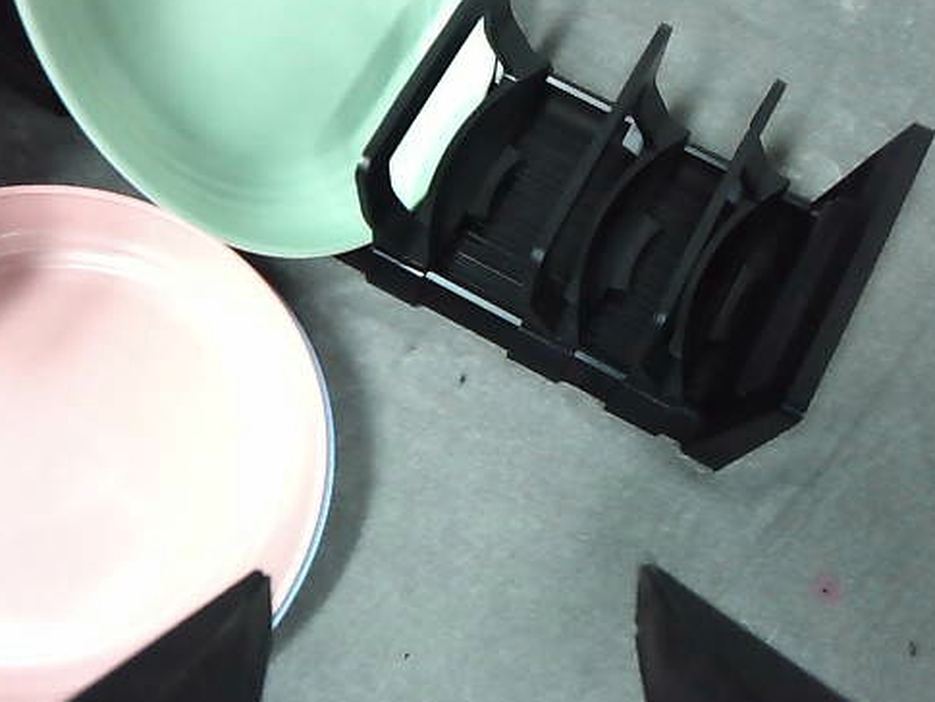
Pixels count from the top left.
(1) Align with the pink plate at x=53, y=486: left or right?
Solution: Left
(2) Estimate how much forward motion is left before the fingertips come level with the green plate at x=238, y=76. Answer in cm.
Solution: Roughly 22.2 centimeters
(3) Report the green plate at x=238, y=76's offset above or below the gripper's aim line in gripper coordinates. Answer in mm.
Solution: 64 millimeters up
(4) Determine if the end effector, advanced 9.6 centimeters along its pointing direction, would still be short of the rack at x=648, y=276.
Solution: Yep
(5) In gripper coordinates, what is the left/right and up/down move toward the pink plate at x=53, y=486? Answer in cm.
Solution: 14.8 centimeters to the left, 7.8 centimeters down
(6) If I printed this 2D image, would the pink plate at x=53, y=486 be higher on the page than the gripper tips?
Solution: Yep
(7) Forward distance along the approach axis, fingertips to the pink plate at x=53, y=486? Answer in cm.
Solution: Roughly 18.3 centimeters
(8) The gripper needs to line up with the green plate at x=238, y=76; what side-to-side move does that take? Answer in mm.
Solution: 76 millimeters to the left
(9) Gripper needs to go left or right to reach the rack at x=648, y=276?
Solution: Right
